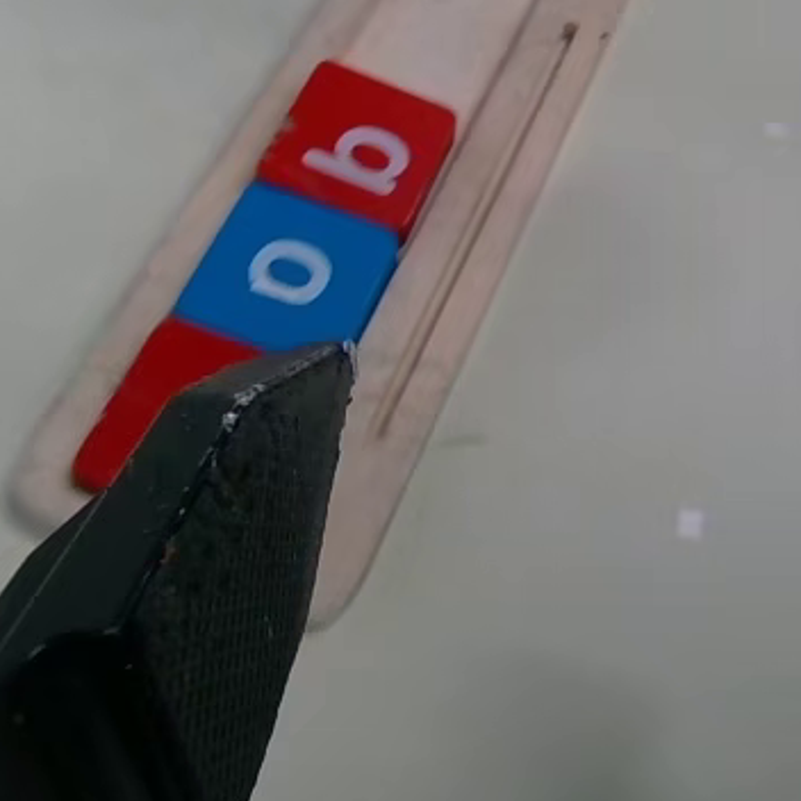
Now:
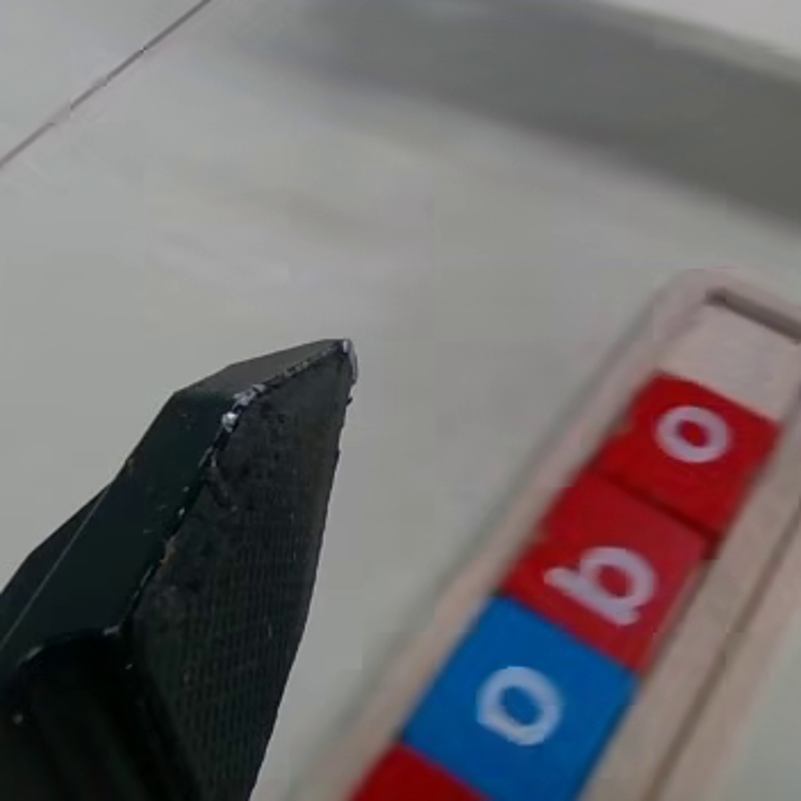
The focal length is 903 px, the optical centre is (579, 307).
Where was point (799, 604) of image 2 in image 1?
[551, 167]
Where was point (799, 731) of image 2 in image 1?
[556, 268]
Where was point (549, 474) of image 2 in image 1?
[296, 74]
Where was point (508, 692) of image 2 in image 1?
[276, 261]
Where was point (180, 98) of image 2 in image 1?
out of view
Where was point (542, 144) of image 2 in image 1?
out of view
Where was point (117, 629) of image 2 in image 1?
on the gripper
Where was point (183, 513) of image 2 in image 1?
on the gripper
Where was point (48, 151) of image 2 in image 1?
out of view
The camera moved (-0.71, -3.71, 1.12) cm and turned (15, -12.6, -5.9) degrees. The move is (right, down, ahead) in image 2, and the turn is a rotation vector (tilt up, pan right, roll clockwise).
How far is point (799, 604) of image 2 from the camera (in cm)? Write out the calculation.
Same point in image 1: (551, 167)
Lens distortion: small
Without the rotation = (551, 167) rotated by (-15, 12.6, 5.9) degrees = (754, 413)
Disparity in y = 413 - 604 = -191 px
Pixels from centre = 413 - 307 = 106 px
Depth = (focal length × move down - pixels from centre × move ahead) / disparity = (903 × (-3.71) - 106 × 1.12) / (-191) = (-3350.13 - 118.72) / (-191) = -3468.85 / (-191) = 18.2 cm
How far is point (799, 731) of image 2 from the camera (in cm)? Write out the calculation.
Same point in image 1: (556, 268)
Lens distortion: small
Without the rotation = (556, 268) rotated by (-15, 12.6, 5.9) degrees = (751, 518)
Disparity in y = 518 - 731 = -213 px
Pixels from centre = 518 - 307 = 211 px
Depth = (focal length × move down - pixels from centre × move ahead) / disparity = (903 × (-3.71) - 211 × 1.12) / (-213) = (-3350.13 - 236.32) / (-213) = -3586.45 / (-213) = 16.8 cm
